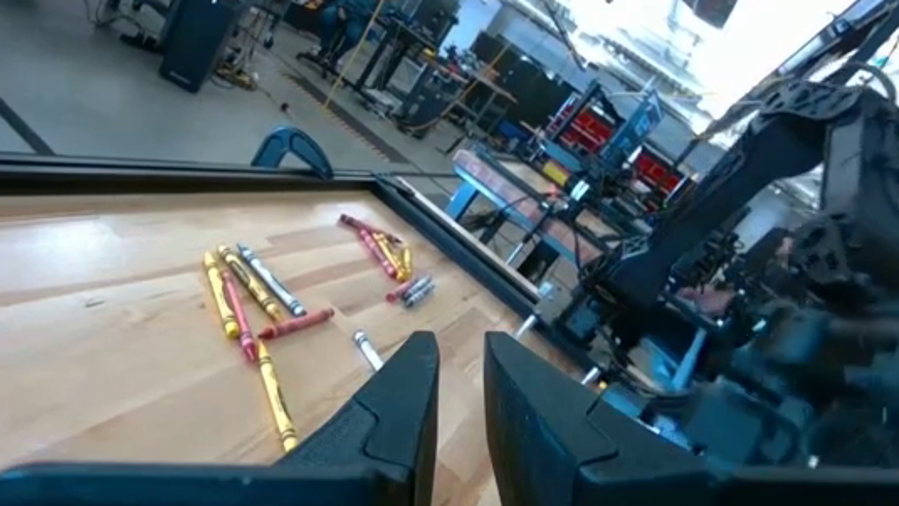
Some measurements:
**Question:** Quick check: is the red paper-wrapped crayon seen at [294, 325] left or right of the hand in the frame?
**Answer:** Left.

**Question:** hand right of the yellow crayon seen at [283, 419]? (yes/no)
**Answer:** Yes.

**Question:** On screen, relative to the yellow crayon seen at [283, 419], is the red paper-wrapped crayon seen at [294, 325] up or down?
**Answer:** Up.

